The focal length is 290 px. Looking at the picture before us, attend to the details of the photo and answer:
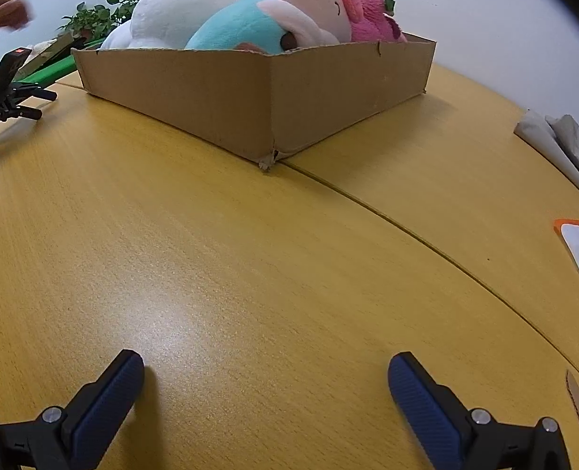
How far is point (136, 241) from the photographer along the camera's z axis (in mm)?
152

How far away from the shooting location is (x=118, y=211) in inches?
6.65

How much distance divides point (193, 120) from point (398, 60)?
218mm

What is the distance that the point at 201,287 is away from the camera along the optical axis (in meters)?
0.14

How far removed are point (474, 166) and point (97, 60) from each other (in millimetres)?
436

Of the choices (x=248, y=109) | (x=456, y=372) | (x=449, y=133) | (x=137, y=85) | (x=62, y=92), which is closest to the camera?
(x=456, y=372)

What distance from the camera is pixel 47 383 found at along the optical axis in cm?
9.0

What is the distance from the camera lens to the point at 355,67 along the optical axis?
203 millimetres

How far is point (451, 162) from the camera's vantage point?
0.776 ft

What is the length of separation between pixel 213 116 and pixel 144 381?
0.18 meters

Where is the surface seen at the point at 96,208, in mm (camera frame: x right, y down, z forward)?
(-133, -22, 171)

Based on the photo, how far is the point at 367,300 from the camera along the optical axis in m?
0.14

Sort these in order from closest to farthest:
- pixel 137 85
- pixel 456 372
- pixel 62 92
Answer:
1. pixel 456 372
2. pixel 137 85
3. pixel 62 92

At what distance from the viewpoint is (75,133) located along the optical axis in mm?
259

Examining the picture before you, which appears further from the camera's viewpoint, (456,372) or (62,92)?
(62,92)

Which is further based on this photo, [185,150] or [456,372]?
[185,150]

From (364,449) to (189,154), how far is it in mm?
222

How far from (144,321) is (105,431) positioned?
6.3 cm

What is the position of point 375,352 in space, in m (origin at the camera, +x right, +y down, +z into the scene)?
(0.039, 0.051, 0.118)

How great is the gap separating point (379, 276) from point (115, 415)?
134 millimetres

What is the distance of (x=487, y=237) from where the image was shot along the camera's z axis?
17.4cm

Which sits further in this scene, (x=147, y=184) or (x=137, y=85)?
(x=137, y=85)

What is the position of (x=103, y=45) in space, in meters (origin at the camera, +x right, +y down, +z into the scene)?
(-0.244, -0.275, 0.277)
